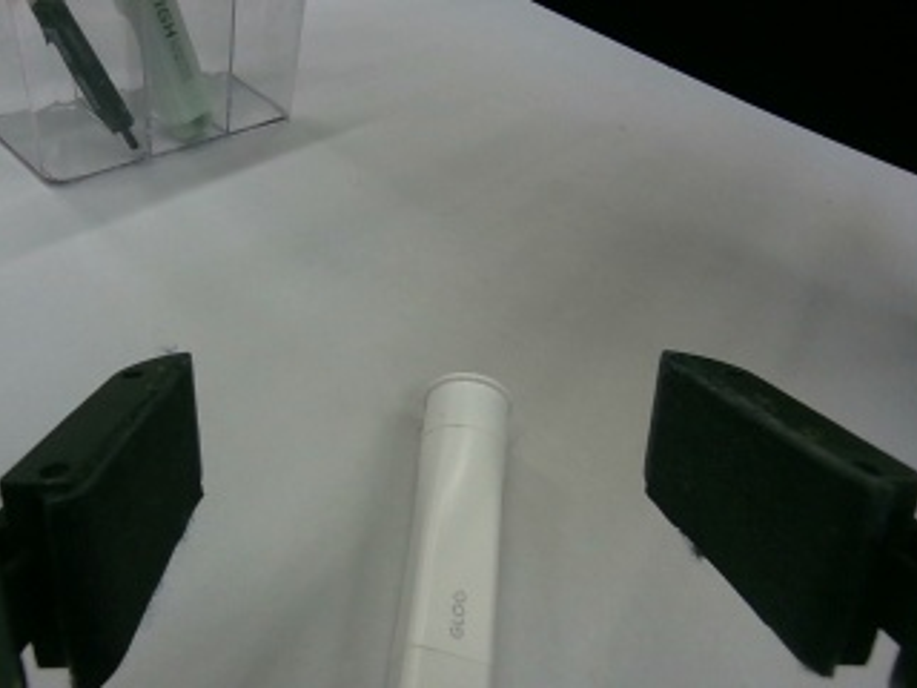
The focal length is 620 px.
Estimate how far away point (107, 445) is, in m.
0.070
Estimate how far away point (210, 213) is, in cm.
24.7
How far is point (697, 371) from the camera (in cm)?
9.0
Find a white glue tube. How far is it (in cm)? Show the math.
Position in the image: (448, 597)
Opposite edges: (414, 528), (497, 538)
Size in the image = sqrt((497 - 414)^2 + (538 - 528)^2) = 84 px
Physical size: about 2.0 cm
Depth = focal length * physical size / size in the image = 620 * 2.0 / 84 = 14.8 cm
